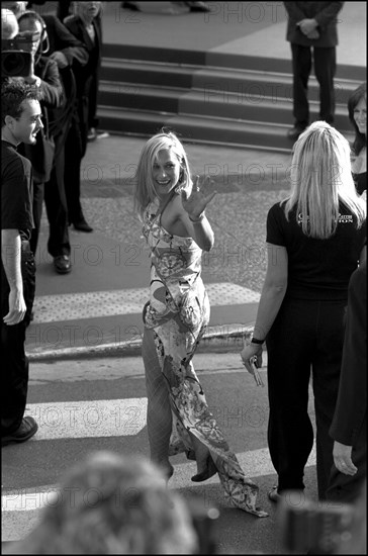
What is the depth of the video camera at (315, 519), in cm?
385.6
